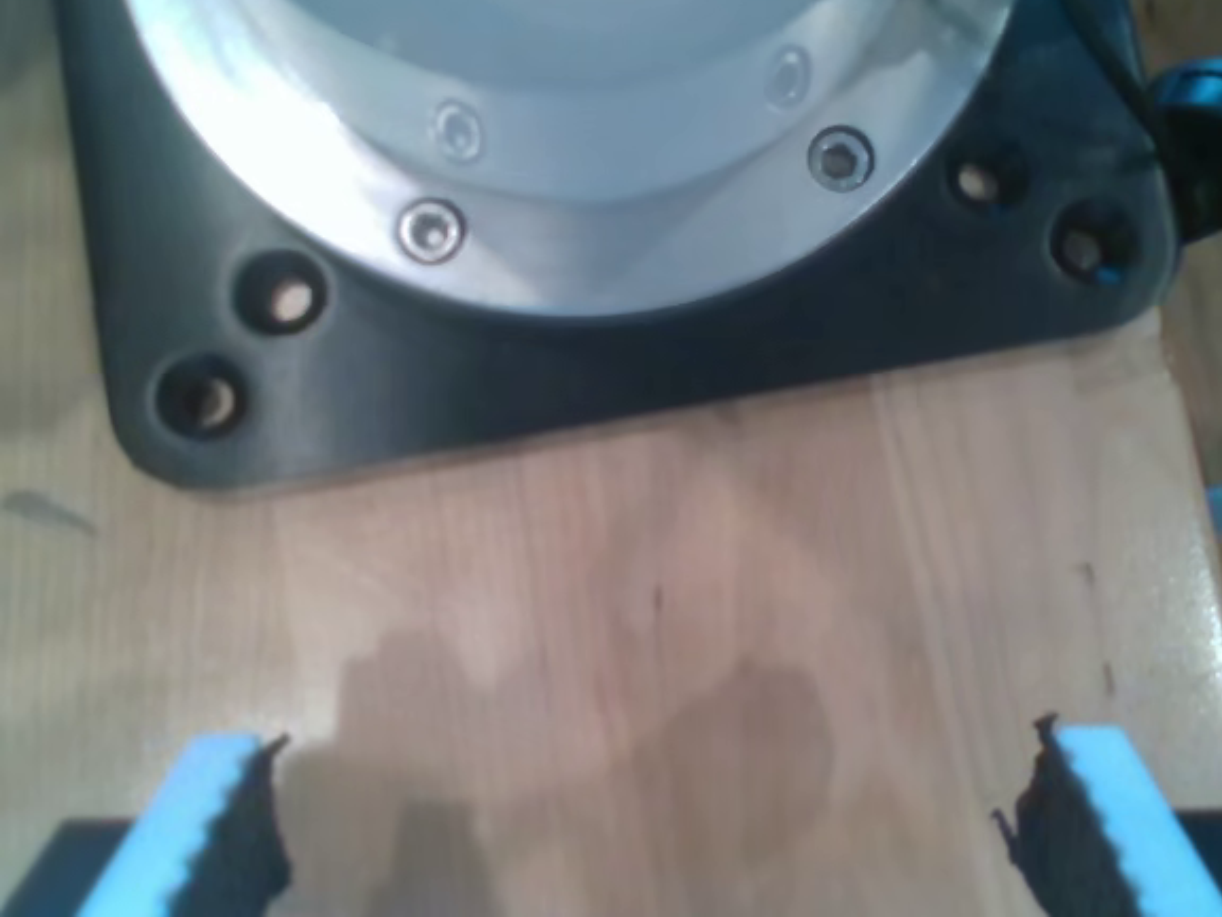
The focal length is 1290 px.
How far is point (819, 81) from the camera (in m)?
0.12
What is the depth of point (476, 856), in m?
0.17
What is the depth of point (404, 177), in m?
0.15
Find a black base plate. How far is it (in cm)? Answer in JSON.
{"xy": [393, 376], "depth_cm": 17.6}
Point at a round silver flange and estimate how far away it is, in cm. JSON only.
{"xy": [658, 189], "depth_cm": 13.3}
